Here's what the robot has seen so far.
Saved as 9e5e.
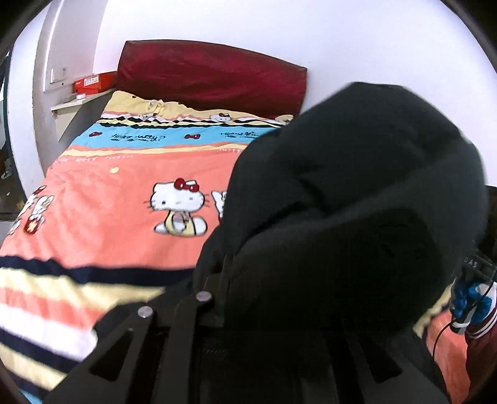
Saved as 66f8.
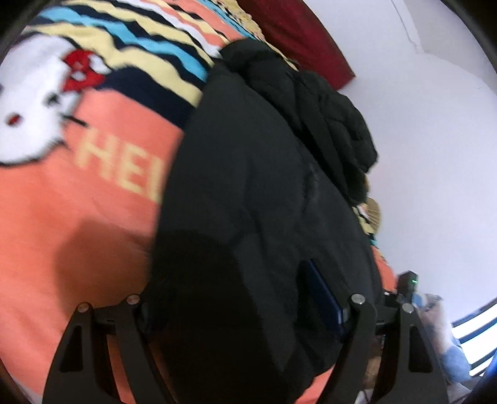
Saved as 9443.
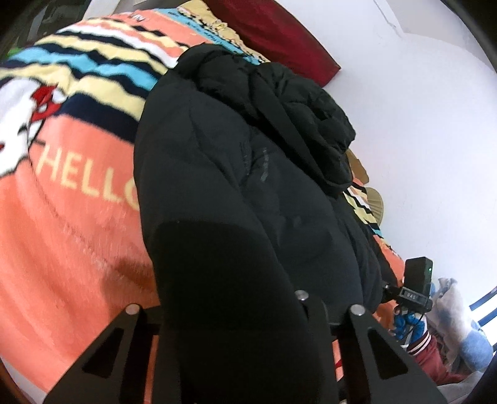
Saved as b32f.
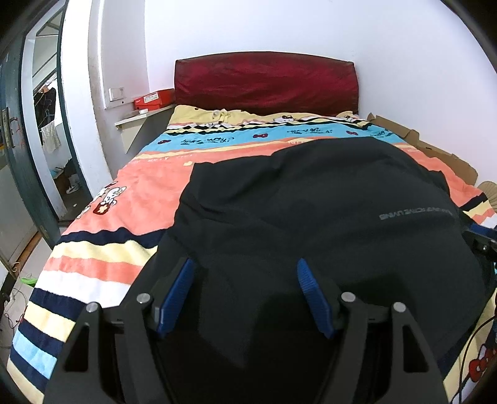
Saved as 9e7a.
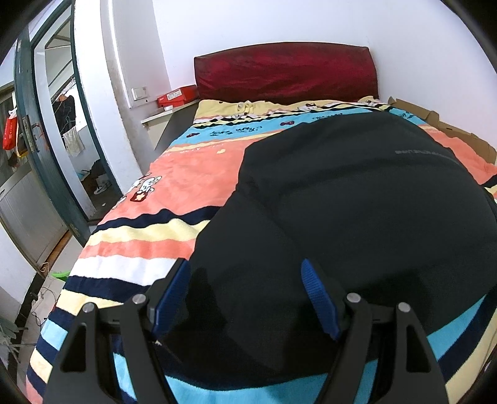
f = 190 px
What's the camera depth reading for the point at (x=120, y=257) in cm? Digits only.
27.8
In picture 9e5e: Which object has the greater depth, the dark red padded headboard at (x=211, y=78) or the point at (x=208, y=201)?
dark red padded headboard at (x=211, y=78)
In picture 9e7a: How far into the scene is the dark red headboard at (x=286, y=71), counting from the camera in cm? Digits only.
108.7
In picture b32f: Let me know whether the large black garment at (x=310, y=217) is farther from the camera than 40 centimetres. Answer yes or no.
No.
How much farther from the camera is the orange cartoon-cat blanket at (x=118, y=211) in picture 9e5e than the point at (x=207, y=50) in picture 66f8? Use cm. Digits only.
9.5
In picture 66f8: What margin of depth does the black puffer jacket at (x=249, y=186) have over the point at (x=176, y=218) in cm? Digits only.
2.9
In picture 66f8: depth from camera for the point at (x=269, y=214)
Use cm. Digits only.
12.7
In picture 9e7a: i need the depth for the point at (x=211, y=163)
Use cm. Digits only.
54.6
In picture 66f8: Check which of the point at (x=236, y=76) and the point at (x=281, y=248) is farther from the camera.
point at (x=236, y=76)
